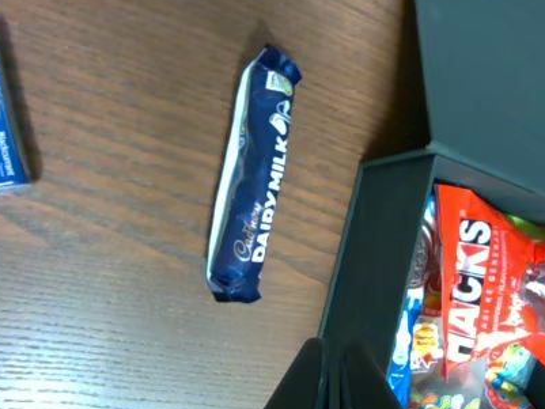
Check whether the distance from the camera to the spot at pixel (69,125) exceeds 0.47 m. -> no
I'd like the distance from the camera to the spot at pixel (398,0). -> about 0.31 m
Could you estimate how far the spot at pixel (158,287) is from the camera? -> about 0.26 m
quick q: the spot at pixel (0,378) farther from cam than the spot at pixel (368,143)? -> no
